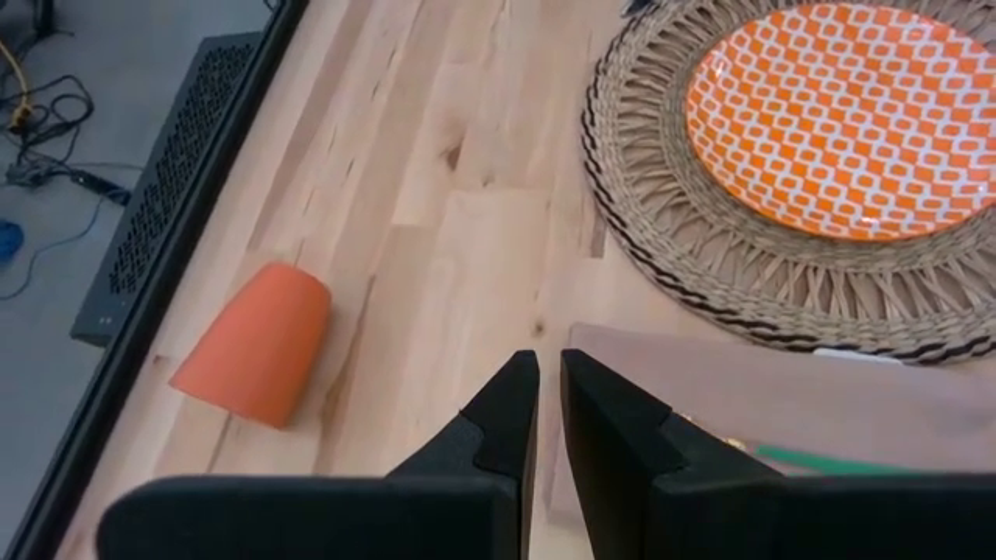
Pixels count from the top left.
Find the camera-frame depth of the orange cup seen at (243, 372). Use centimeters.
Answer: About 32.7 cm.
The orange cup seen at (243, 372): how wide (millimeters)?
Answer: About 71 mm.
